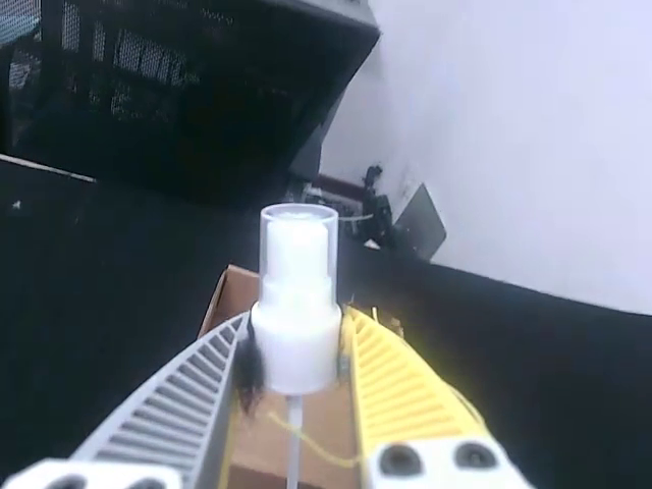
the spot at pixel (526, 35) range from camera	123.9 cm
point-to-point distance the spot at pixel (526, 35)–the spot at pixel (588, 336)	94.6 cm
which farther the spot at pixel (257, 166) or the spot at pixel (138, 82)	the spot at pixel (257, 166)
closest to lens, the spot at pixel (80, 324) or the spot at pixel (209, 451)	the spot at pixel (209, 451)
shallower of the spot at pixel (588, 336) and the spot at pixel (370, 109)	the spot at pixel (588, 336)
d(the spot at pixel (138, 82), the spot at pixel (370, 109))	147.0 cm
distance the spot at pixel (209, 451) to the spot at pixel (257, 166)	62.9 cm
